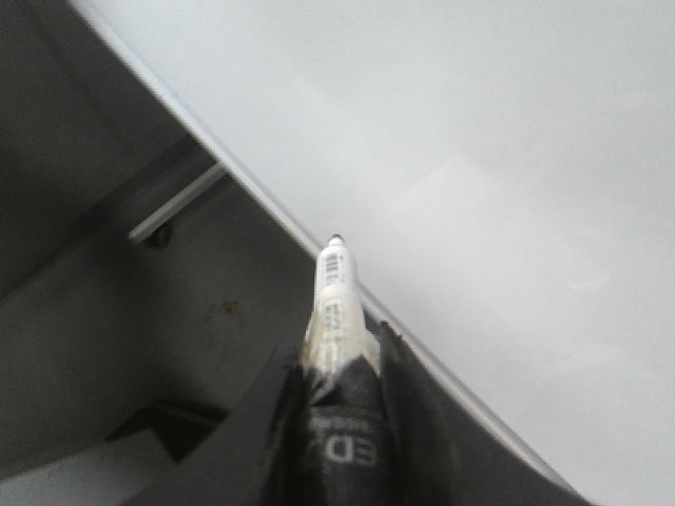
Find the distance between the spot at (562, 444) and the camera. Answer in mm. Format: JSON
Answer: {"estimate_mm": 352}
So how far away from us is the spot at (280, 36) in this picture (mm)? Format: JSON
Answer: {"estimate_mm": 404}
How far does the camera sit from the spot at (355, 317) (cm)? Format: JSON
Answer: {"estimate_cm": 11.9}
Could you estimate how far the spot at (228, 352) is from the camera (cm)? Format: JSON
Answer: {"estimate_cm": 111.9}
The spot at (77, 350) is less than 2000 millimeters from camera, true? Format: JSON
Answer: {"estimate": true}
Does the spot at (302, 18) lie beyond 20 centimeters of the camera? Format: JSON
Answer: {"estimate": true}
